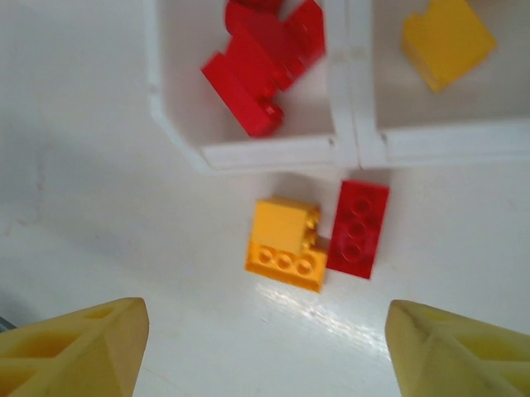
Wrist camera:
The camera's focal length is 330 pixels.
Which side edge, right or left, would the yellow plastic brick located at <447, 37> leave the frame through if it took the shortest horizontal path out?

right

With only rightward moves allowed in the camera's view, which of the flat red brick located at <358, 227> or the yellow plastic brick located at <447, 37> should be moved to close the gap between them?

the flat red brick

If something struck the flat red brick located at <358, 227> on its left as seen in the photo, would the flat red brick located at <358, 227> move toward the edge or the middle of the frame?

the edge

